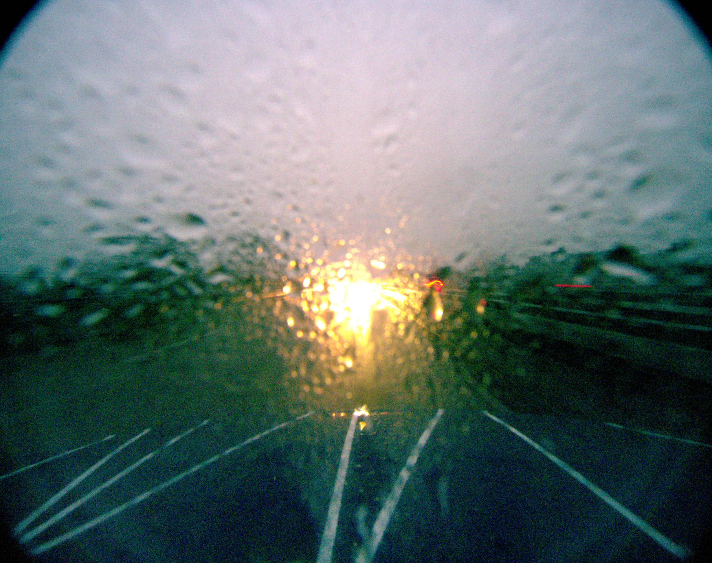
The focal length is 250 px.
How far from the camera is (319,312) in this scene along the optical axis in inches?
560

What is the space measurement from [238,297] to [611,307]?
19.6 metres

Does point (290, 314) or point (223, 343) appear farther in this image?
point (290, 314)

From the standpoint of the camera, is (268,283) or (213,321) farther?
(268,283)

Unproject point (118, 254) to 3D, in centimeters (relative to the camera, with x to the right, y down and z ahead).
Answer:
(-4245, -522, 4439)

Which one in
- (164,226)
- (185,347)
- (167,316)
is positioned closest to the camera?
(185,347)

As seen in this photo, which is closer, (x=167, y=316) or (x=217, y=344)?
(x=217, y=344)

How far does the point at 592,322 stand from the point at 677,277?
21518 millimetres

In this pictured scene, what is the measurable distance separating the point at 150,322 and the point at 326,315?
753 centimetres

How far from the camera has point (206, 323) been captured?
38.0 feet

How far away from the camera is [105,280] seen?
3449cm

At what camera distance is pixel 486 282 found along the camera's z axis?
35927 mm

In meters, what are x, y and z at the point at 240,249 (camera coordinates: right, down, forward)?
(-19.96, -5.89, 42.78)

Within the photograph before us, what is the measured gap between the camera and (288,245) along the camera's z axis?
4399 cm

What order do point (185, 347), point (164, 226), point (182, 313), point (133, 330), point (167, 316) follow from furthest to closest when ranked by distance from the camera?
point (164, 226) > point (182, 313) > point (167, 316) > point (133, 330) > point (185, 347)

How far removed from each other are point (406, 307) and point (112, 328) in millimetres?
12718

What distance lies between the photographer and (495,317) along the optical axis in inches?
200

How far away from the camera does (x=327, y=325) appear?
9.77 m

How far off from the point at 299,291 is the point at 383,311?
84.2ft

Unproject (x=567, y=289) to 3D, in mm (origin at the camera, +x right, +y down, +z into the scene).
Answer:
(10063, 227, 11970)

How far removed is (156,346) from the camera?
7.25 metres

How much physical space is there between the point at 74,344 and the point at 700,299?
950 inches

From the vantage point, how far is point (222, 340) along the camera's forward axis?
760 centimetres
